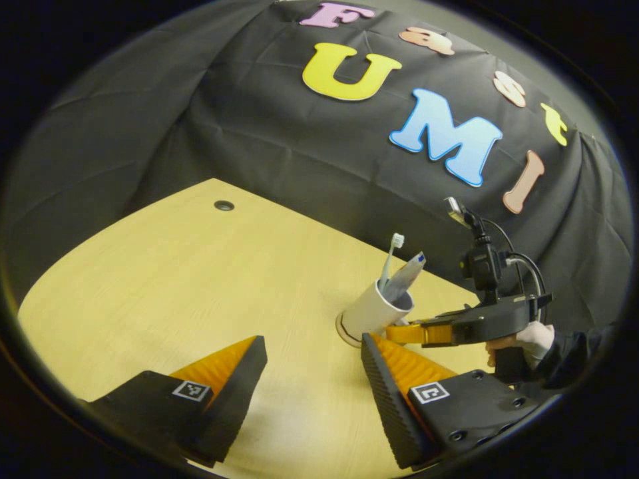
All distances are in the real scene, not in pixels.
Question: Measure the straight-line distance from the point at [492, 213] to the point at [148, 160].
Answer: 1504 millimetres

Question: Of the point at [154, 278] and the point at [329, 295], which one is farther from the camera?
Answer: the point at [329, 295]

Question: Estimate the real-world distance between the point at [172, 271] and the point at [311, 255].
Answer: 310 millimetres

